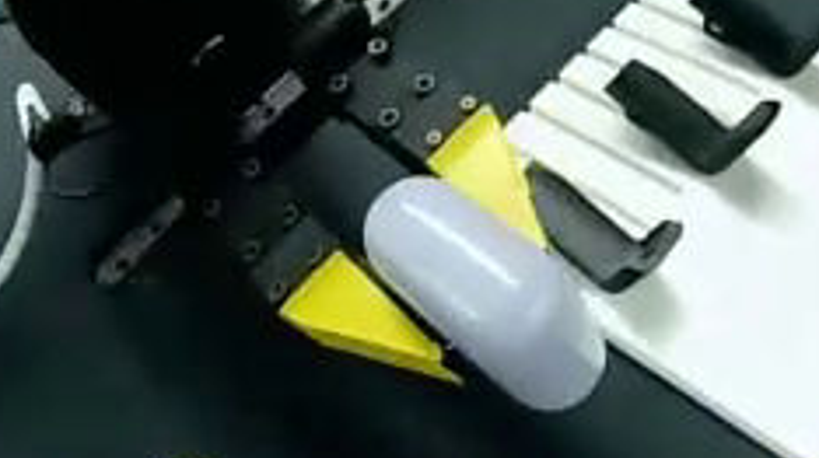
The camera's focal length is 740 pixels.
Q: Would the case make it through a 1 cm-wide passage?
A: no
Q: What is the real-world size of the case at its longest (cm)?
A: 5.5 cm
